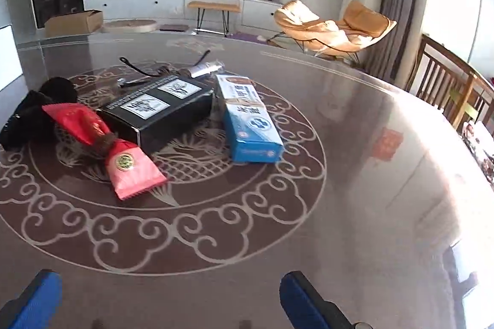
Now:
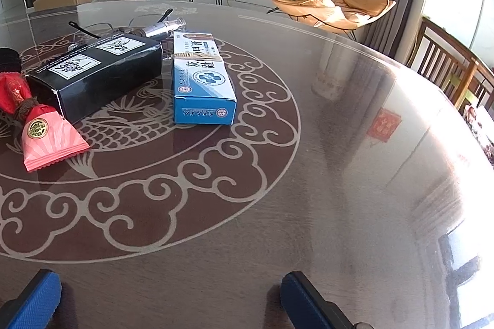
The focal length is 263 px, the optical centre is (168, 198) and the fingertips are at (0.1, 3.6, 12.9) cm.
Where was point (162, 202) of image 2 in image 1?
[235, 225]
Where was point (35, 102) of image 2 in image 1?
[116, 137]
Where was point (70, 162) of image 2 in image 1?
[152, 191]
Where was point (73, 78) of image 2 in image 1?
[150, 118]
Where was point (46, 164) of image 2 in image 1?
[134, 193]
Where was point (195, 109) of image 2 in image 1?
[251, 151]
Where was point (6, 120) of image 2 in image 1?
[73, 149]
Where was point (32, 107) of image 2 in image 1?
[114, 142]
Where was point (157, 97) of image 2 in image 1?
[213, 137]
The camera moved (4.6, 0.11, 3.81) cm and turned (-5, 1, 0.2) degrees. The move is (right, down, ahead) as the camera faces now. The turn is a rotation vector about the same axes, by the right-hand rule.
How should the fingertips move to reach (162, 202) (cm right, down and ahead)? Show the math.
Same point in image 1: (235, 225)
Lens distortion: small
Corrected for the turn = (235, 225) rotated by (5, -1, -0.2) degrees = (230, 202)
Disparity in x = 230 - 162 = 68 px
Pixels from centre = 230 - 168 = 62 px
Depth = (focal length * move right - pixels from centre * move ahead) / disparity = (263 * 4.6 - 62 * 3.81) / 68 = (1209.8 - 236.22) / 68 = 973.58 / 68 = 14.3 cm
Right of the camera = (x - centre x) * depth / focal length = (162 - 168) * 14.3 / 263 = -0.3 cm
Down from the camera = (y - centre y) * depth / focal length = (202 - 198) * 14.3 / 263 = 0.2 cm
Offset = (right, down, depth) - fingertips = (-0.3, 0.2, 14.3) - (0.1, 3.6, 12.9) = (-0.4, -3.4, 1.4) cm
Is that point where the fingertips would close? no
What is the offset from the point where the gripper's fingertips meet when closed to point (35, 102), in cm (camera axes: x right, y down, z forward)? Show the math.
Same point in image 1: (116, 137)
Lens distortion: too large to triangulate
Depth ≈ 15.3 cm
Right of the camera ≈ -9.0 cm
Down from the camera ≈ -6.5 cm
Offset = (right, down, depth) - fingertips = (-9.0, -6.5, 15.3) - (0.1, 3.6, 12.9) = (-9.1, -10.1, 2.4) cm
Is that point where the fingertips would close? no
